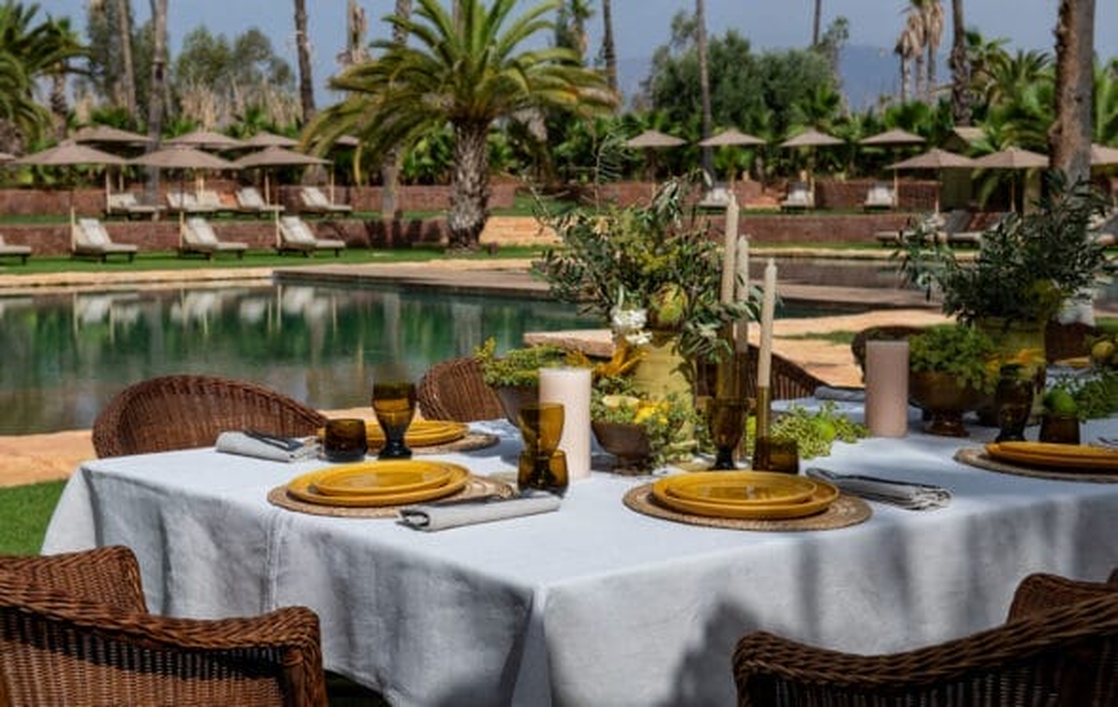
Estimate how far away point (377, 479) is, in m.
2.750
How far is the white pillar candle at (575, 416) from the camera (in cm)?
278.1
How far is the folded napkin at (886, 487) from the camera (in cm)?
257.2
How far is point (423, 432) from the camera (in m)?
3.330
